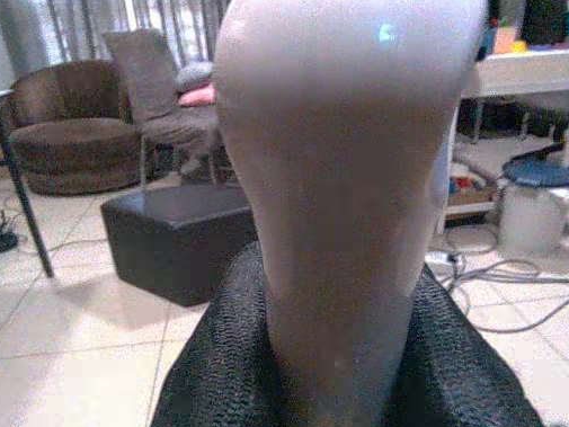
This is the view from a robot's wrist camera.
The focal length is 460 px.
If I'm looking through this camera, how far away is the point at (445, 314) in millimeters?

65 millimeters

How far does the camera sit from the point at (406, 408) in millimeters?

62 millimeters

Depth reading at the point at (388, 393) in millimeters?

62 millimeters

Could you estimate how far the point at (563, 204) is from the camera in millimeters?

1421 millimeters

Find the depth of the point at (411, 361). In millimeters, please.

62 millimeters

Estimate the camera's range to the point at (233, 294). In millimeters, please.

68 millimeters

